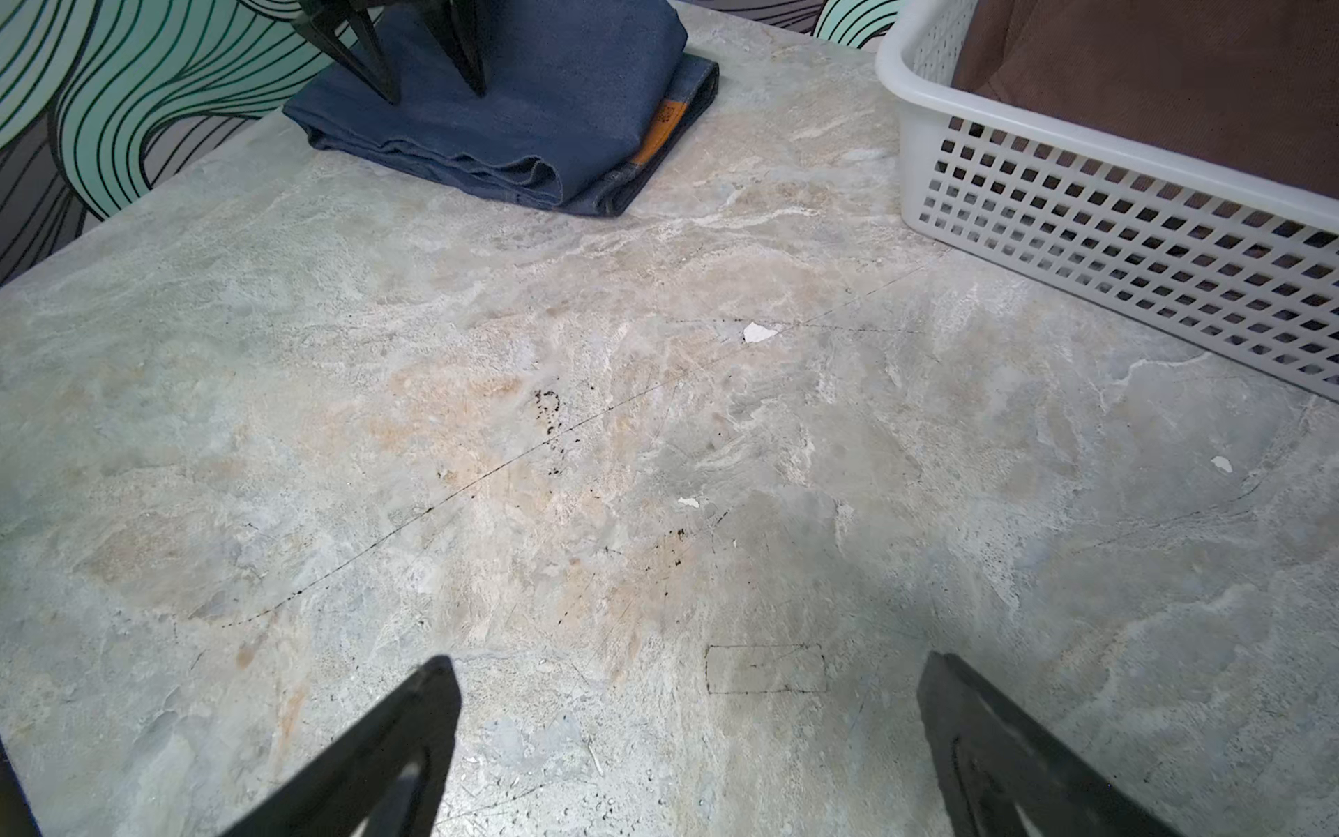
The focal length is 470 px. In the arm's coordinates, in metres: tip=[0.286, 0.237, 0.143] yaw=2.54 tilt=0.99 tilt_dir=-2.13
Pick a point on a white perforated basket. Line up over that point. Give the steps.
White perforated basket: pixel (1201, 248)
Where the gripper would land: (701, 697)
Gap right in the picture: about 0.238 m
Gap up in the picture: about 0.168 m
Picture right, in the arm's axes = (cos(yaw), sin(yaw)) = (cos(2.54), sin(2.54)) = (-0.824, 0.566)
Picture up, in the arm's axes = (-sin(yaw), cos(yaw)) = (-0.566, -0.824)
Move = gap right * picture right + gap up * picture up = 0.238 * (-0.824, 0.566) + 0.168 * (-0.566, -0.824) = (-0.291, -0.004) m
Goal = tip + move = (0.286, 0.237) + (-0.291, -0.004) = (-0.005, 0.233) m
Distance to move = sqrt((-0.291)^2 + (-0.004)^2) = 0.291 m
Lined up to begin with (within 0.02 m)? 0.291 >= 0.02, so no
